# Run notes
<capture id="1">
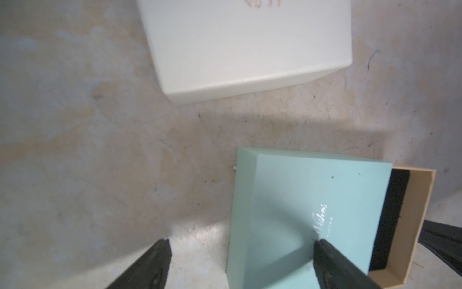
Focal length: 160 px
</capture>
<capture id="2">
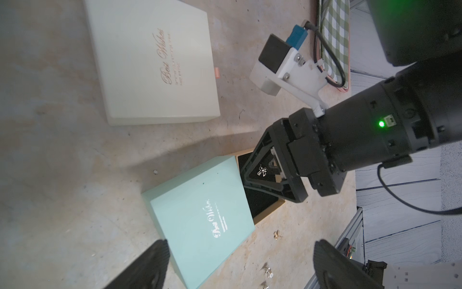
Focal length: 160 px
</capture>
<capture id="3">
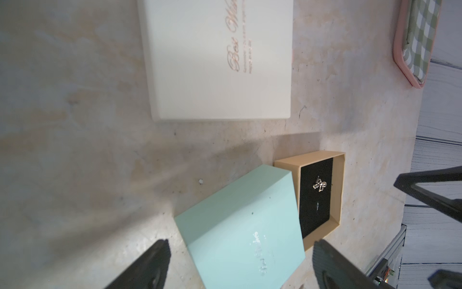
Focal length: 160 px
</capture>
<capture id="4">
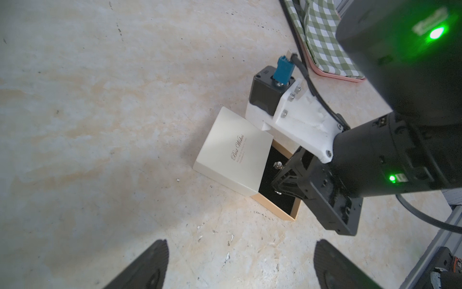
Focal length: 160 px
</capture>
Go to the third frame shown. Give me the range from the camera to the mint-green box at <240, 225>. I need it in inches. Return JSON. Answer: {"value_in": 4.2}
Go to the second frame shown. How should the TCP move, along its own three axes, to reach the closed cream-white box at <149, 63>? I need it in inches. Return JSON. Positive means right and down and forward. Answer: {"right_in": -2.7, "down_in": -3.5, "forward_in": 3.1}
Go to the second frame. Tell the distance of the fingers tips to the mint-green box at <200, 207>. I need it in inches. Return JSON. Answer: {"value_in": 2.5}
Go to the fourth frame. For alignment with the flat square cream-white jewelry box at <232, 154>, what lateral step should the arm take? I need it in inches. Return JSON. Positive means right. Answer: {"right_in": -0.2}
